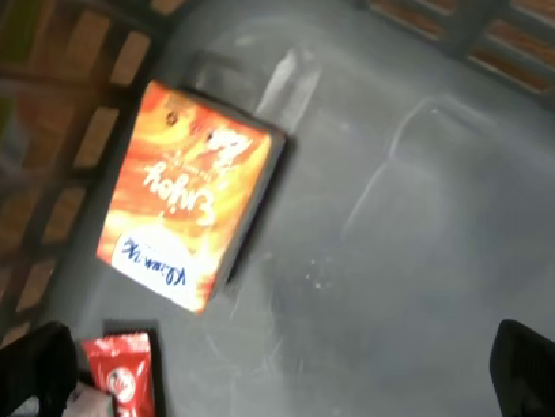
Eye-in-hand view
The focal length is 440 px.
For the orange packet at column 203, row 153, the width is 5.4 cm.
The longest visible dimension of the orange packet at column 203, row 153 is 7.6 cm.
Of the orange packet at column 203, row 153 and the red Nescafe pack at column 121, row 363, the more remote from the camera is the red Nescafe pack.
